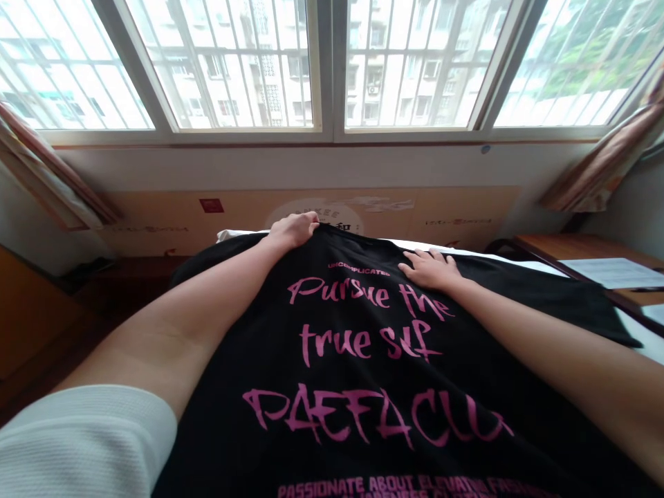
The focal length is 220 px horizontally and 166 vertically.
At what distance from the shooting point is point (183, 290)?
8.25 inches

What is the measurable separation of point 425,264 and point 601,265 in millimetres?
1073

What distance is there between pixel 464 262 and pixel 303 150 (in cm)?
100.3

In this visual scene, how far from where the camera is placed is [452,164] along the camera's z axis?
1.133 meters

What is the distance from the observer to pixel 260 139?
1.029 metres

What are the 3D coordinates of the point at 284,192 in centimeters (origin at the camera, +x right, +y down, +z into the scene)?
(-25.4, -39.6, 116.2)

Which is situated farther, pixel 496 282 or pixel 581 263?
pixel 581 263

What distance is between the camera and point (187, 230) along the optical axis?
4.092 feet

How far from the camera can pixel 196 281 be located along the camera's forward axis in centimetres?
22.7

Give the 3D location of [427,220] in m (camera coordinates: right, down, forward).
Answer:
(0.578, -0.234, 1.350)

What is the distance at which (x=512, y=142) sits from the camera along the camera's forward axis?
107.8cm

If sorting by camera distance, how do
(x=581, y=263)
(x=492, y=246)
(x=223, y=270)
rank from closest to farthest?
(x=223, y=270) → (x=581, y=263) → (x=492, y=246)

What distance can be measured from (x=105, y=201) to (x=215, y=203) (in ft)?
1.838

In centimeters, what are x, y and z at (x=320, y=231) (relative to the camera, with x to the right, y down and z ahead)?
(-2.6, -5.2, 50.1)

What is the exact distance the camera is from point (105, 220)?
1.193 m

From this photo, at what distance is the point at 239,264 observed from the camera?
10.77 inches

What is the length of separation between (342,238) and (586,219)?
182.8cm

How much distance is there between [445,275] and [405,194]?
0.972 m

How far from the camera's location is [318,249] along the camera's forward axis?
0.463m

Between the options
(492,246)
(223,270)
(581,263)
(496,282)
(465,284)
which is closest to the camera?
(223,270)

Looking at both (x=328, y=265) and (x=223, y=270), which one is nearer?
(x=223, y=270)

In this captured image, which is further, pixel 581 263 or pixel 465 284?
pixel 581 263

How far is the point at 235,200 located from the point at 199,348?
1157mm
